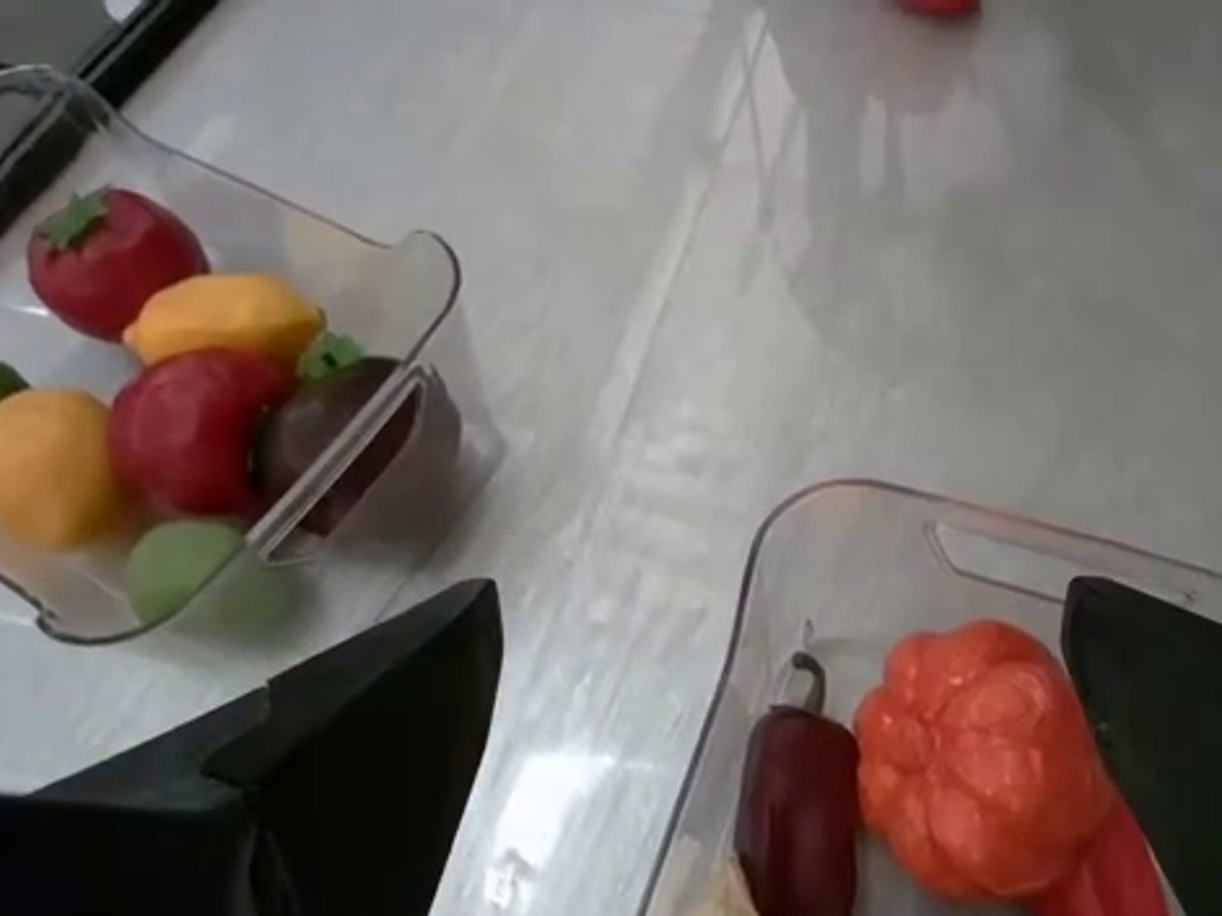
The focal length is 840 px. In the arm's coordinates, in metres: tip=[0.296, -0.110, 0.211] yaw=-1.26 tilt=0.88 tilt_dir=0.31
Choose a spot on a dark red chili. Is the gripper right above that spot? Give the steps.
Dark red chili: at (795, 810)
Where the gripper would land: (736, 834)
Offset right in the picture ≈ 0.019 m
Offset up in the picture ≈ 0.006 m
Picture right, in the arm's axes = (cos(yaw), sin(yaw)) = (cos(-1.26), sin(-1.26)) = (0.306, -0.952)
Picture up, in the arm's axes = (-sin(yaw), cos(yaw)) = (0.952, 0.306)
Move = offset right · picture right + offset up · picture up = 0.019 · (0.306, -0.952) + 0.006 · (0.952, 0.306) = (0.012, -0.016) m
Goal = tip + move = (0.296, -0.110) + (0.012, -0.016) = (0.308, -0.126) m
Length of the move = √(0.012² + (-0.016)²) = 0.02000 m
Lined up (within 0.02 m)? 0.02000 ≥ 0.02, so no
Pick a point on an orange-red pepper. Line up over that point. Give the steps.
Orange-red pepper: at (979, 753)
Where the gripper would land: (736, 834)
Offset right in the picture ≈ 0.065 m
Offset up in the picture ≈ 0.012 m
Picture right, in the arm's axes = (cos(yaw), sin(yaw)) = (cos(-1.26), sin(-1.26)) = (0.306, -0.952)
Picture up, in the arm's axes = (-sin(yaw), cos(yaw)) = (0.952, 0.306)
Move = offset right · picture right + offset up · picture up = 0.065 · (0.306, -0.952) + 0.012 · (0.952, 0.306) = (0.031, -0.058) m
Goal = tip + move = (0.296, -0.110) + (0.031, -0.058) = (0.327, -0.168) m
Length of the move = √(0.031² + (-0.058)²) = 0.066 m
Already lined up (within 0.02 m)? 0.066 ≥ 0.02, so no
